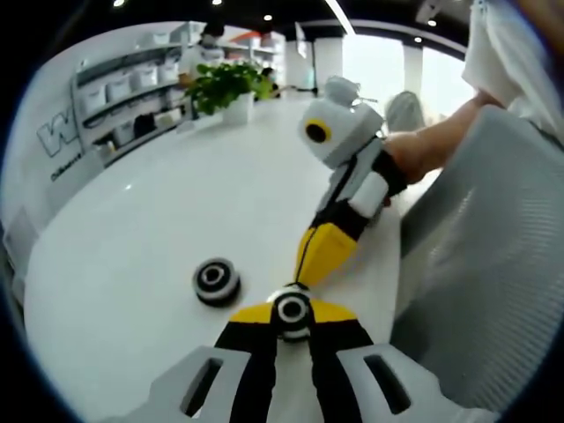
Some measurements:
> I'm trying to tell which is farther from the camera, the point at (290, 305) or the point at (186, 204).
point at (186, 204)
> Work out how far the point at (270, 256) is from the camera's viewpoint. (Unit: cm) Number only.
18.3
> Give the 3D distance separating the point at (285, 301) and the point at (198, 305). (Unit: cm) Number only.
8.3
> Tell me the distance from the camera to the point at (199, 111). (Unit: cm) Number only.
63.0
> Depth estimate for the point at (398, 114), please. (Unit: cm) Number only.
68.4
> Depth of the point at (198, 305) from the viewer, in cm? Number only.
14.0
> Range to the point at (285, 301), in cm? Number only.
12.3
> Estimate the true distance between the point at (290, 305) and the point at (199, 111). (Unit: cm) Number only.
80.1
